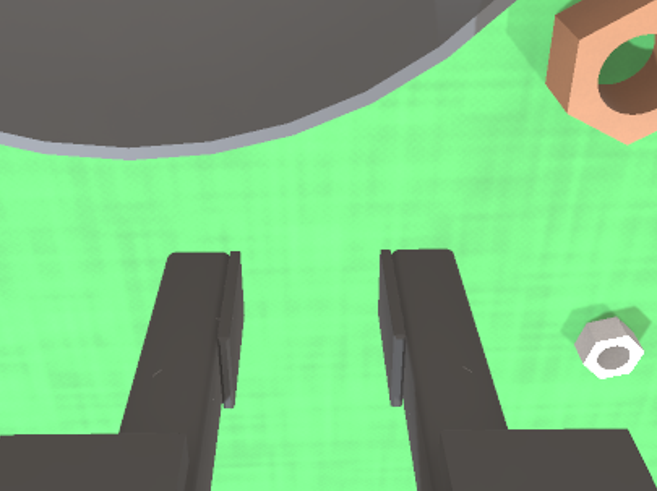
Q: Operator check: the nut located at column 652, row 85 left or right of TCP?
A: right
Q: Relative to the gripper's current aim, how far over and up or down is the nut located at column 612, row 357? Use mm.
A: 115 mm right, 123 mm down
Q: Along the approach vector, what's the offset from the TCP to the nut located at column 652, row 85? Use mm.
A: 106 mm
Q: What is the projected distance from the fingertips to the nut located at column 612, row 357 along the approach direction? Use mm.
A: 117 mm
